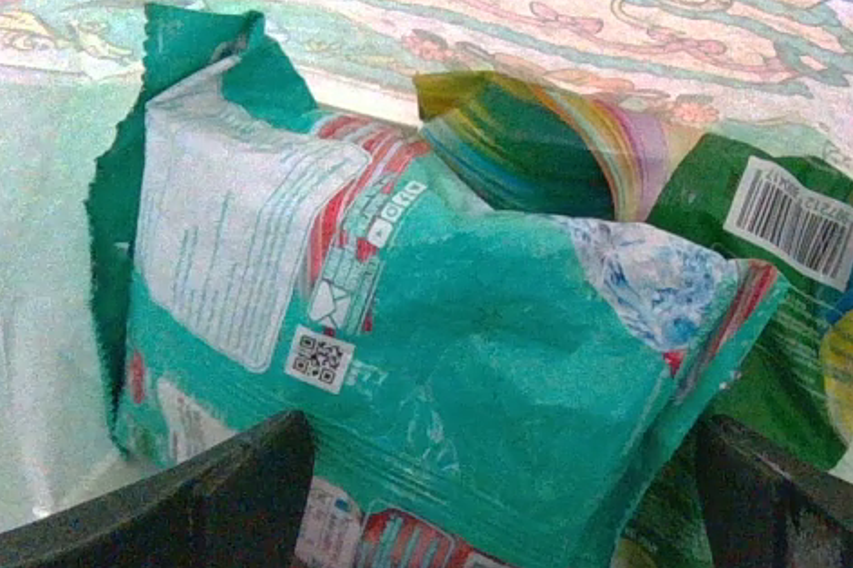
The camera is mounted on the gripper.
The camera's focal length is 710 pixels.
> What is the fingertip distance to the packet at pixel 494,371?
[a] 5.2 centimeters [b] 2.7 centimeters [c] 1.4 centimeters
[c]
